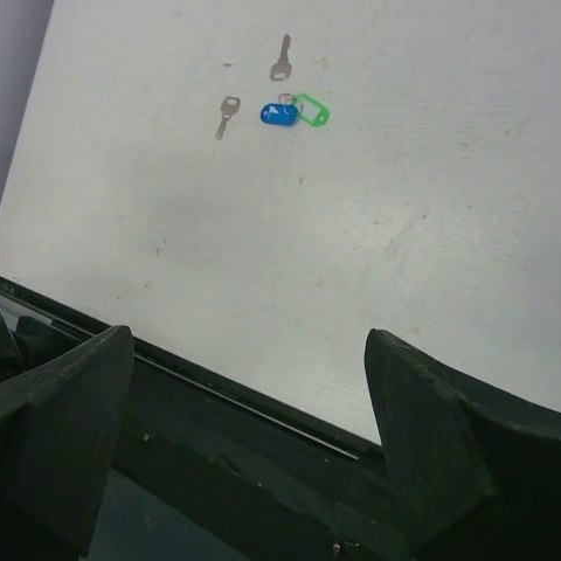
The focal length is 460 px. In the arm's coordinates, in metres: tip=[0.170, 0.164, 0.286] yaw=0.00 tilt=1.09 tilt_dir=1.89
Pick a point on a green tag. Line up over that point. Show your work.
Green tag: at (304, 99)
Going straight down, the gripper lands at: (423, 341)
Offset right in the image ≈ -0.109 m
Offset up in the image ≈ 0.252 m
Image right, in the arm's axes = (cos(yaw), sin(yaw)) = (cos(0.00), sin(0.00)) = (1.000, 0.000)
Image up, in the arm's axes = (-sin(yaw), cos(yaw)) = (0.000, 1.000)
Move = offset right × image right + offset up × image up = -0.109 × (1.000, 0.000) + 0.252 × (0.000, 1.000) = (-0.109, 0.252) m
Target = tip + move = (0.170, 0.164) + (-0.109, 0.252) = (0.061, 0.416) m
Length of the move = √((-0.109)² + 0.252²) = 0.275 m
Lined up before moving (within 0.02 m)? 0.275 ≥ 0.02, so no
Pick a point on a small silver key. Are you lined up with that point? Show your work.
Small silver key: at (229, 108)
Going straight down, the gripper lands at: (423, 341)
Offset right in the image ≈ -0.205 m
Offset up in the image ≈ 0.268 m
Image right, in the arm's axes = (cos(yaw), sin(yaw)) = (cos(0.00), sin(0.00)) = (1.000, 0.000)
Image up, in the arm's axes = (-sin(yaw), cos(yaw)) = (0.000, 1.000)
Move = offset right × image right + offset up × image up = -0.205 × (1.000, 0.000) + 0.268 × (0.000, 1.000) = (-0.205, 0.268) m
Target = tip + move = (0.170, 0.164) + (-0.205, 0.268) = (-0.035, 0.432) m
Length of the move = √((-0.205)² + 0.268²) = 0.337 m
Lined up (within 0.02 m)? 0.337 ≥ 0.02, so no
